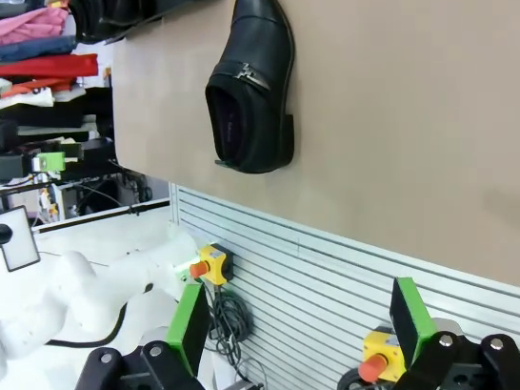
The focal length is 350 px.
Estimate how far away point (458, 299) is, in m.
0.481
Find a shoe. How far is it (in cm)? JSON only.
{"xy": [247, 90], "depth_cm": 40.2}
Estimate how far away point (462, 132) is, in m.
0.318
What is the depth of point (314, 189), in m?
0.460
